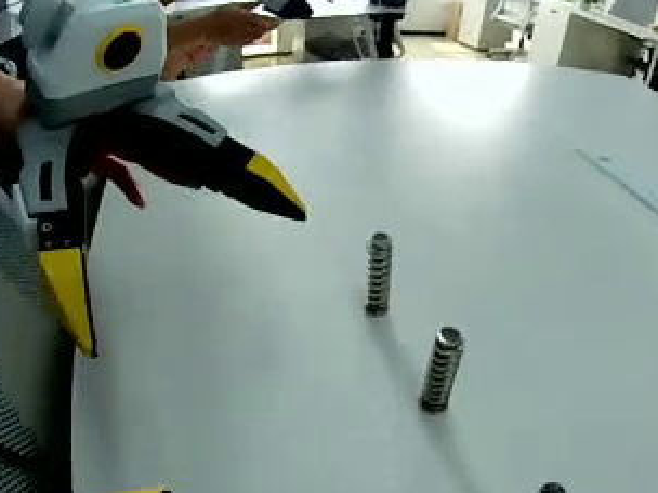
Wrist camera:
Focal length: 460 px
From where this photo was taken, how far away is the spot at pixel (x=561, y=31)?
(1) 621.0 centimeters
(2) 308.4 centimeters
(2) 308.4 centimeters
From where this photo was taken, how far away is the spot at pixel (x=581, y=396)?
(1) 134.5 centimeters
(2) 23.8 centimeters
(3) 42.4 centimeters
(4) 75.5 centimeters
(2) 23.8 centimeters
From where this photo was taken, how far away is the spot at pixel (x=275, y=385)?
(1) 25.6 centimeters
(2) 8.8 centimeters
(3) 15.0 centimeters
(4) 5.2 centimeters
(1) 25.6 centimeters
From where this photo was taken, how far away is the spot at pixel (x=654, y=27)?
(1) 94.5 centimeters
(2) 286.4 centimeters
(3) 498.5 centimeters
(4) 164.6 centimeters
(2) 286.4 centimeters
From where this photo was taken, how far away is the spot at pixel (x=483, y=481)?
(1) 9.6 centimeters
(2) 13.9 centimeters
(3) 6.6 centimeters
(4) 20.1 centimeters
(4) 20.1 centimeters
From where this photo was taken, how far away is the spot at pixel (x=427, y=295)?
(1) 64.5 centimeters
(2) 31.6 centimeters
(2) 31.6 centimeters
